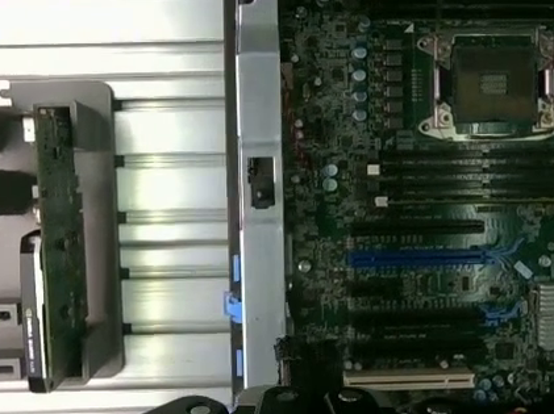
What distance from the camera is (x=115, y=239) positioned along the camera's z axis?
14.32 inches

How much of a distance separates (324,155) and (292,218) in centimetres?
4.7

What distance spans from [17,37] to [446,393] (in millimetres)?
388

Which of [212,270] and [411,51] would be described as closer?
[411,51]

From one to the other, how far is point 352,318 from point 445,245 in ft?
0.265

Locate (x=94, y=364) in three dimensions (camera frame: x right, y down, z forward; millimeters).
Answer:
(-119, 103, 336)

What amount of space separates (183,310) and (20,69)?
0.678 ft

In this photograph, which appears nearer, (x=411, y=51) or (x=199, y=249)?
(x=411, y=51)

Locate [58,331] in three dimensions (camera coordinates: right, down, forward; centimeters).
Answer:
(-12.7, 7.3, 30.1)

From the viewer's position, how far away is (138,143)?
0.367m

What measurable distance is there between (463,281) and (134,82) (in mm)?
267

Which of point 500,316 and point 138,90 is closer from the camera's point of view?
point 500,316

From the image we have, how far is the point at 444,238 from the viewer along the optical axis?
0.351m

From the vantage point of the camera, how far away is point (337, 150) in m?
0.348

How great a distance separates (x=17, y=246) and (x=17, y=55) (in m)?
0.135

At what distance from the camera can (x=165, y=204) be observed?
36.8 centimetres

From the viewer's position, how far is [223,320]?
0.371m

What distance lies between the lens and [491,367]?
0.354 m

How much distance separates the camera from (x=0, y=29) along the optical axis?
1.189 ft

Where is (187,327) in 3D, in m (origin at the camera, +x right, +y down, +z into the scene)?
(-0.064, 0.087, 0.371)

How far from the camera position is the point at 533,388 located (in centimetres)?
35.6
